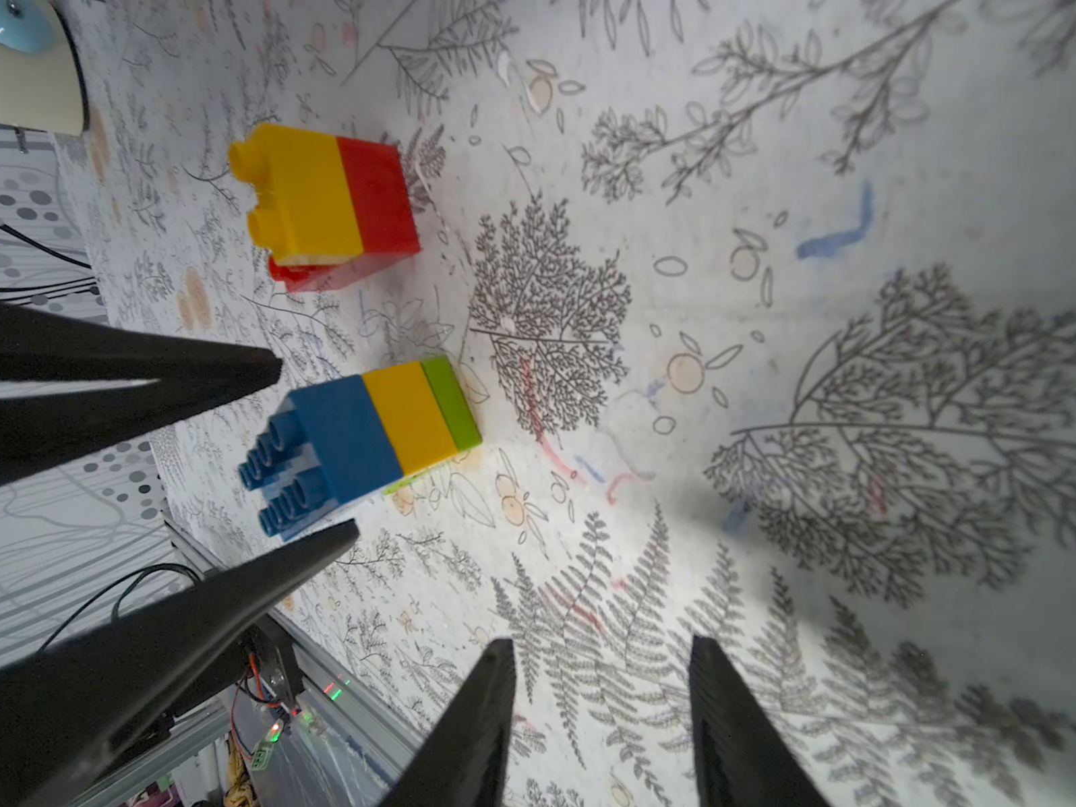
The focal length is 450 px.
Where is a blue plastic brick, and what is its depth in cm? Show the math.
Location: (321, 456)
Edges: (287, 397), (337, 508)
Apparent span = sqrt((337 - 287)^2 + (508 - 397)^2) = 122 px
Physical span: about 3.1 cm
Distance from the camera = focal length * physical span / apparent span = 450 * 3.1 / 122 = 11.4 cm
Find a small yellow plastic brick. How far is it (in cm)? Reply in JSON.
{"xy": [304, 226], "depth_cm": 12.4}
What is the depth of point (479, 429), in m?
0.155
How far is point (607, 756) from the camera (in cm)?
15.6
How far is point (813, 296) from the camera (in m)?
0.086
